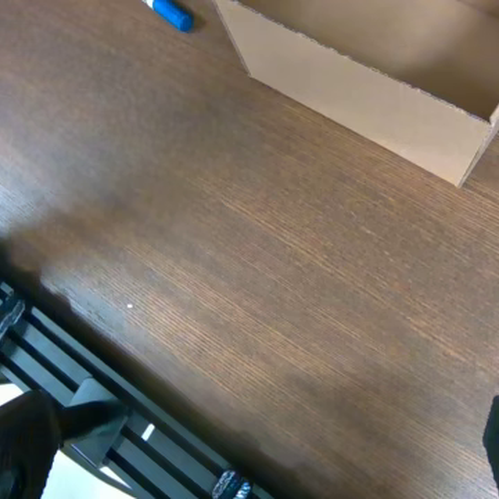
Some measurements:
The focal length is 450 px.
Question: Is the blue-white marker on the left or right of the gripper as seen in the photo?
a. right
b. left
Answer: b

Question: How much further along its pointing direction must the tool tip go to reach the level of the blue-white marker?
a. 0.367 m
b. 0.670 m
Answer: a

